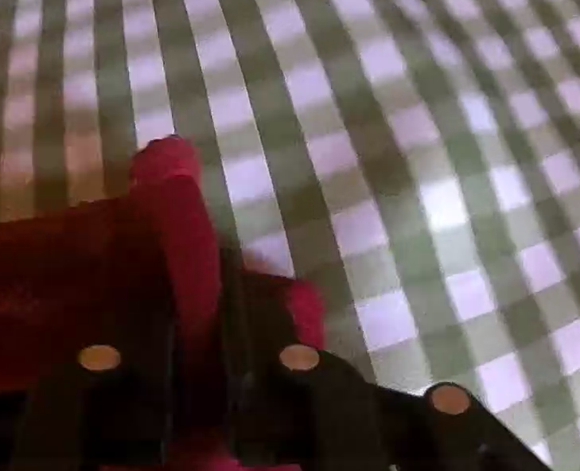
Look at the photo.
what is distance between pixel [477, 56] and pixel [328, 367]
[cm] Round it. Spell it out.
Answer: fifteen centimetres
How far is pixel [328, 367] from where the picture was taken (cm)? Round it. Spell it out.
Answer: nine centimetres
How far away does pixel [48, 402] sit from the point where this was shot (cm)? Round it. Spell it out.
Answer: seven centimetres
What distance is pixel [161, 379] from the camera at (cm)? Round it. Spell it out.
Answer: eight centimetres
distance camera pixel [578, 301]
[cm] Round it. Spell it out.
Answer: fourteen centimetres
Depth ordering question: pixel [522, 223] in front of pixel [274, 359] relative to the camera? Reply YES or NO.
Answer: NO
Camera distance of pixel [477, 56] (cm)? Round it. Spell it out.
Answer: eighteen centimetres
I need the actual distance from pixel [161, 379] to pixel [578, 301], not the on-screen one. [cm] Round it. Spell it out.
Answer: thirteen centimetres
